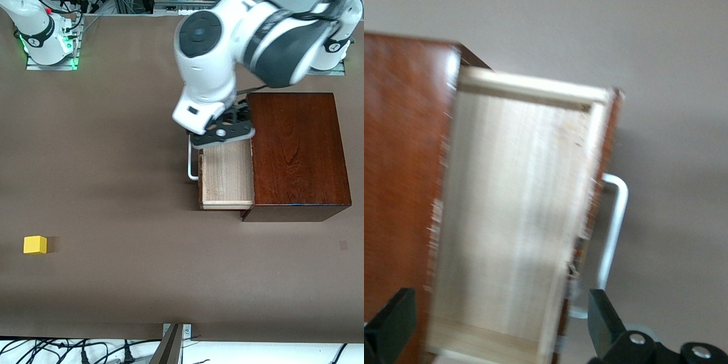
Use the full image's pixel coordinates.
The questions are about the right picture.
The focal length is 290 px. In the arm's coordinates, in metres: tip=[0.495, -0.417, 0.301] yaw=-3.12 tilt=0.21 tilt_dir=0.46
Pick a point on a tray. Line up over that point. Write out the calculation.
Tray: pixel (511, 228)
Where the gripper would land: (541, 208)
Offset right in the image ≈ -0.038 m
Offset up in the image ≈ -0.026 m
Image right, in the arm's axes = (cos(yaw), sin(yaw)) = (cos(-3.12), sin(-3.12)) = (-1.000, -0.022)
Image up, in the arm's axes = (-sin(yaw), cos(yaw)) = (0.022, -1.000)
Move = offset right * image right + offset up * image up = -0.038 * (-1.000, -0.022) + (-0.026) * (0.022, -1.000) = (0.037, 0.027) m
Target = tip + move = (0.495, -0.417) + (0.037, 0.027) = (0.532, -0.390) m
Distance to move = sqrt(0.037^2 + 0.027^2) = 0.046 m
Lined up before the move (within 0.02 m)? 0.046 >= 0.02, so no
